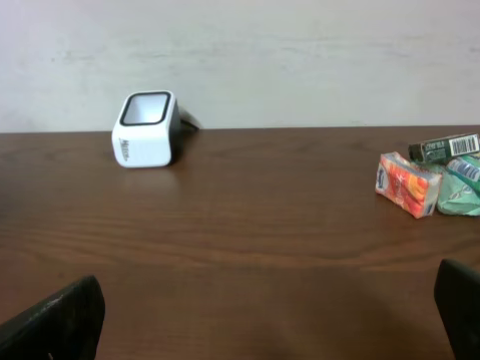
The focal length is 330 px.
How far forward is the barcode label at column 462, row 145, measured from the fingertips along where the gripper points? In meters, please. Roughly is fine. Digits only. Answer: 0.28
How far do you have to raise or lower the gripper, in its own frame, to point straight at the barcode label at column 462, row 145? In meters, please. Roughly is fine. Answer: down 0.05
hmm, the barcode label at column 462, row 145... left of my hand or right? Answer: right
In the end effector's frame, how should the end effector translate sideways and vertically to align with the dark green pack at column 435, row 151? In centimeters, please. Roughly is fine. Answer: right 20, down 6
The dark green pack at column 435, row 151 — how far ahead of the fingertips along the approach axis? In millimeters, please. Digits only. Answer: 287
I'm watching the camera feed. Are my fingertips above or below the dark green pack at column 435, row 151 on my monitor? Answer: below
